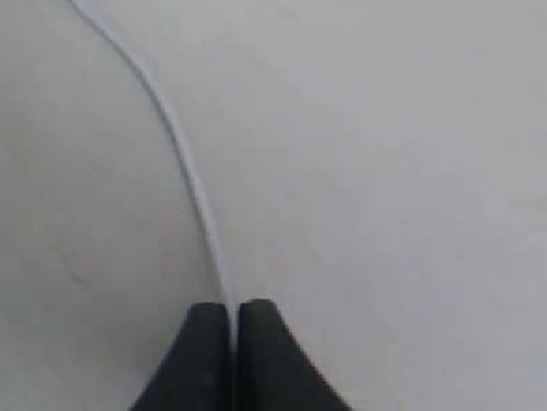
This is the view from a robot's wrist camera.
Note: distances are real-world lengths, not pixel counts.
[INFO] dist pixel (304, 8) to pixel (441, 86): 38 mm
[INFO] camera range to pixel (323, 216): 151 mm
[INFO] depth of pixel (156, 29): 165 mm
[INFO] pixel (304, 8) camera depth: 167 mm
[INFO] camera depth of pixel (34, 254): 149 mm
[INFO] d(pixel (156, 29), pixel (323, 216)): 63 mm
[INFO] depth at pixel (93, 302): 146 mm
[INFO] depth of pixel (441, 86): 160 mm
